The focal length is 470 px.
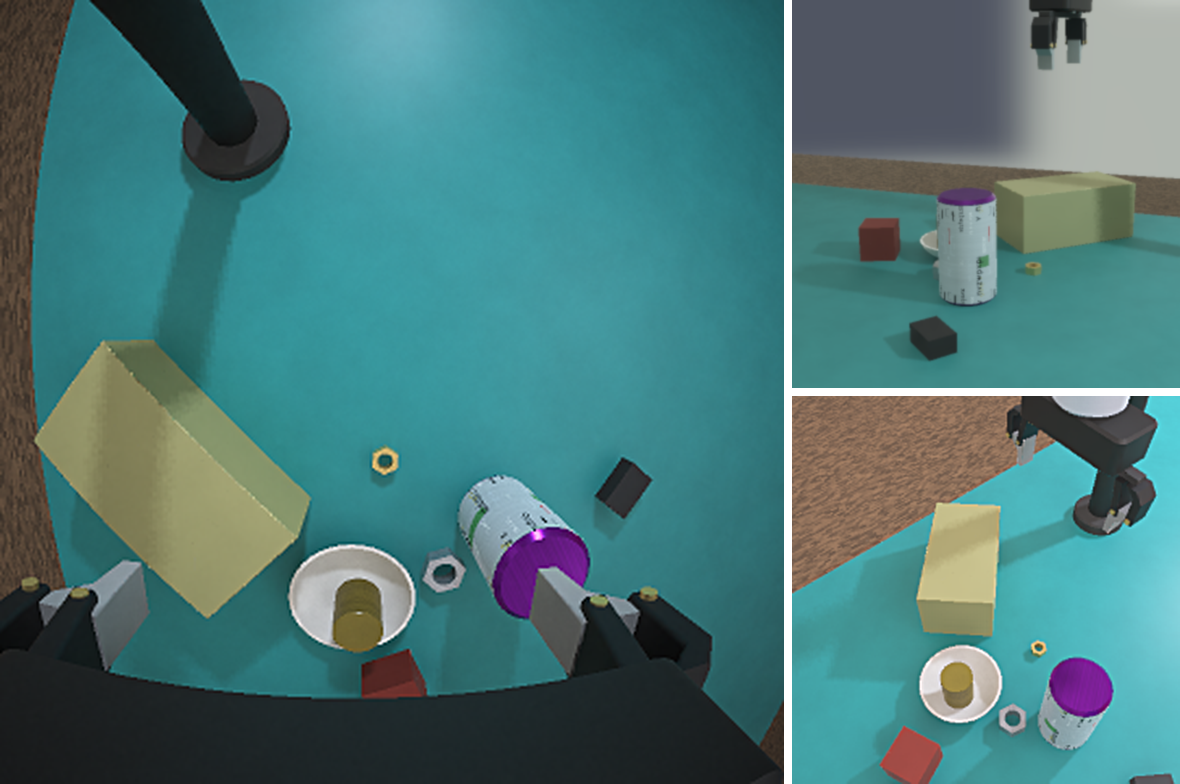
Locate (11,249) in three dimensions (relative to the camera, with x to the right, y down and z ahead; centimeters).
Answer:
(-115.7, -44.6, 106.4)

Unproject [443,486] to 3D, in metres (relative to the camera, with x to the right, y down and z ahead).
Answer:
(0.043, 0.078, 0.381)

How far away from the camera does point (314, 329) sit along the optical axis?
36.1cm

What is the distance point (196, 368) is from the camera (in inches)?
14.10

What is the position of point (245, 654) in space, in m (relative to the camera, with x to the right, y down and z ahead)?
(-0.137, 0.254, 0.389)

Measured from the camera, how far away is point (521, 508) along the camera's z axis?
30.2 cm

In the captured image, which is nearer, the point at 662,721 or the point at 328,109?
the point at 662,721

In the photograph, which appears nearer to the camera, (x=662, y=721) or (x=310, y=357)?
(x=662, y=721)

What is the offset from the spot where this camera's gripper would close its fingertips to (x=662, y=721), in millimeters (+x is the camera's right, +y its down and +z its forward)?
(48, -16, -74)

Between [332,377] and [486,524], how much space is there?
0.528 feet

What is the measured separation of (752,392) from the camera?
1.292 ft

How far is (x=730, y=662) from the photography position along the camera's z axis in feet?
1.432

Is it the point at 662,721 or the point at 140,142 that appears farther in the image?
the point at 140,142

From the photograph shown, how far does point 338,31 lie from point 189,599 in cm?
48.5

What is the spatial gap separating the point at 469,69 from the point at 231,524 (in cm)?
41.5

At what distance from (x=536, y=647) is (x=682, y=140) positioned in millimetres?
522

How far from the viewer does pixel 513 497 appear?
325 millimetres

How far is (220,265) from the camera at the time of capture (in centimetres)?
35.0

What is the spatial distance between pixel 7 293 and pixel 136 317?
1226 mm

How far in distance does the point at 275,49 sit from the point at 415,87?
0.130 metres

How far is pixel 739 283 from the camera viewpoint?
381 millimetres

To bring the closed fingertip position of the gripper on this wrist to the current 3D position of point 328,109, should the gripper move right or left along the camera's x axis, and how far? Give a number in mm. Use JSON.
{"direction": "left", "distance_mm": 36}

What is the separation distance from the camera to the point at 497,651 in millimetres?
404

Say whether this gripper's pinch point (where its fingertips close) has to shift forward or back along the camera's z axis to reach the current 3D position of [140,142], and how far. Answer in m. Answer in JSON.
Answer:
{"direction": "forward", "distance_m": 0.217}

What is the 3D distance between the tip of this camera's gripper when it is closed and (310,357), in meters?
0.266
